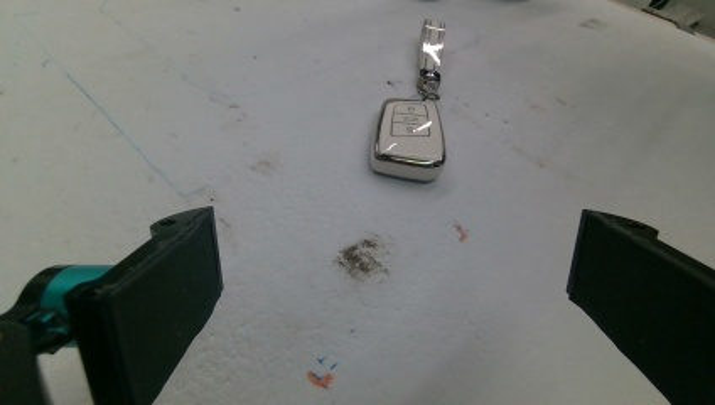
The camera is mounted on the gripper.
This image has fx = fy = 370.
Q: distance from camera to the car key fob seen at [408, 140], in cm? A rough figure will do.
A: Somewhere near 20cm.
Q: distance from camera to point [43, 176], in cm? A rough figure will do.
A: Somewhere near 17cm.
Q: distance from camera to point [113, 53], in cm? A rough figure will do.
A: Somewhere near 24cm.
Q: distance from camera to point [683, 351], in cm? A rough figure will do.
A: Somewhere near 7cm.
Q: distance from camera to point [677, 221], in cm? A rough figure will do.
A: Somewhere near 22cm.
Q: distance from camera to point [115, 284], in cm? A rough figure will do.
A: Somewhere near 6cm.
